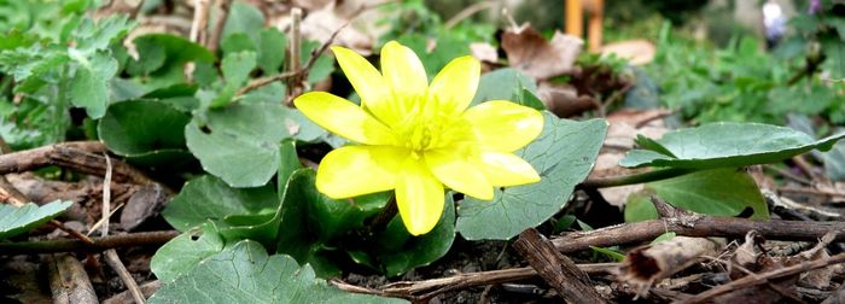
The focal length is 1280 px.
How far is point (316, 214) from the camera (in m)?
0.230
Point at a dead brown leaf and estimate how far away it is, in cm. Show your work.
Location: (541, 52)
Opposite edges: (502, 46), (577, 57)
Span in pixels = √((577 − 502)² + (57 − 46)²) = 76 px
True span ≈ 2.0 cm
Depth = focal length × true span / span in pixels = 1280 × 2.0 / 76 = 33.7 cm
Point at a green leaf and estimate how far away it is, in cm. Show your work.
Location: (543, 196)
Opposite edges: (470, 239), (604, 121)
Span in pixels = √((604 − 470)² + (239 − 121)²) = 179 px
True span ≈ 3.1 cm
Depth = focal length × true span / span in pixels = 1280 × 3.1 / 179 = 22.2 cm
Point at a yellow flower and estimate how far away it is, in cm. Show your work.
Location: (419, 135)
Opposite edges: (293, 101), (530, 164)
Span in pixels = √((530 − 293)² + (164 − 101)²) = 245 px
True span ≈ 3.9 cm
Depth = focal length × true span / span in pixels = 1280 × 3.9 / 245 = 20.4 cm
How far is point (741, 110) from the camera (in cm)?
37.4
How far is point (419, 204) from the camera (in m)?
0.195
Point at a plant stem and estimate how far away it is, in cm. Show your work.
Location: (635, 177)
Opposite edges: (578, 186), (697, 170)
Span in pixels = √((697 − 578)² + (186 − 170)²) = 120 px
True span ≈ 2.3 cm
Depth = focal length × true span / span in pixels = 1280 × 2.3 / 120 = 24.5 cm
